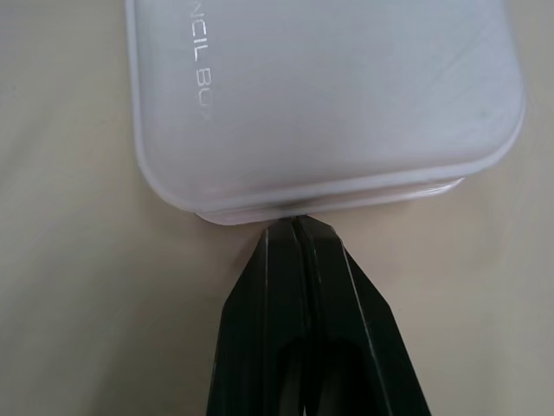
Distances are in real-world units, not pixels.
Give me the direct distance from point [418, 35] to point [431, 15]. 7 mm
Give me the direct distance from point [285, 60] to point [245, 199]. 39 mm
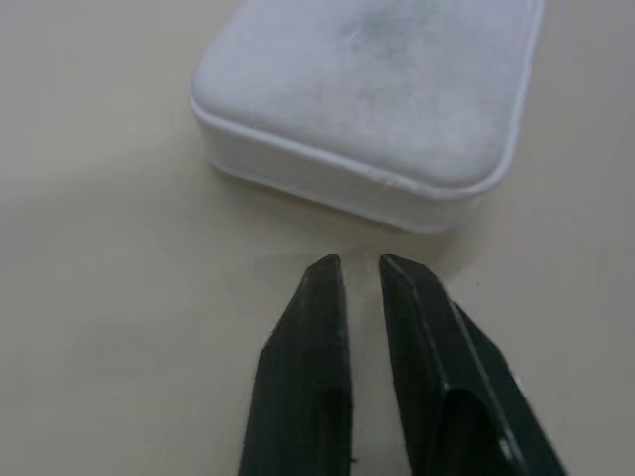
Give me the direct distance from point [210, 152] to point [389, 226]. 52 mm
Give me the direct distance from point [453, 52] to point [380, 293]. 63 mm
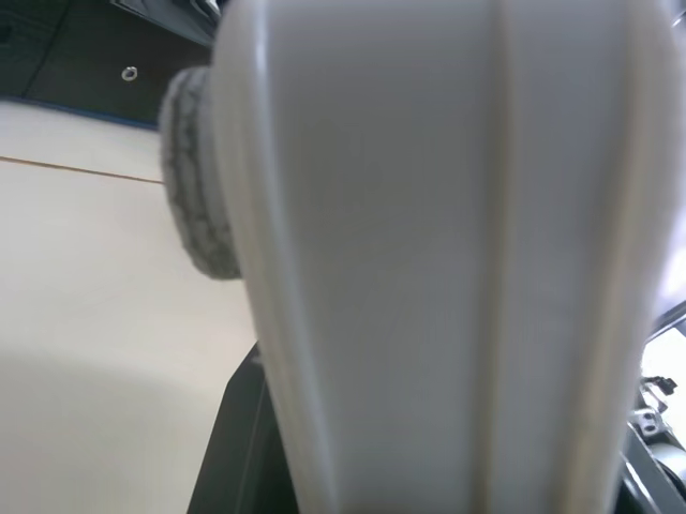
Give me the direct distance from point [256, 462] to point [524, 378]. 38 mm
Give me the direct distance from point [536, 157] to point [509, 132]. 5 mm
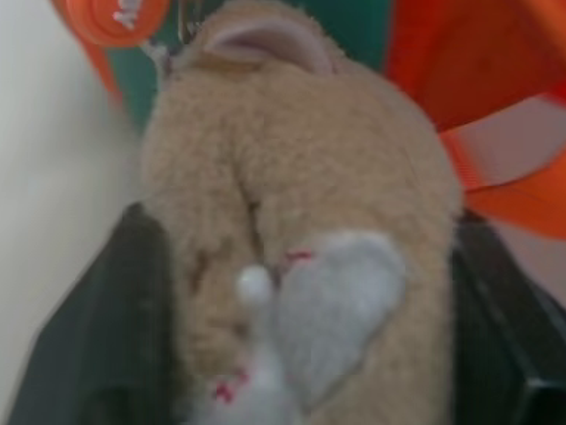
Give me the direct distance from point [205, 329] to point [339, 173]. 25 mm
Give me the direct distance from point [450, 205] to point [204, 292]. 34 mm
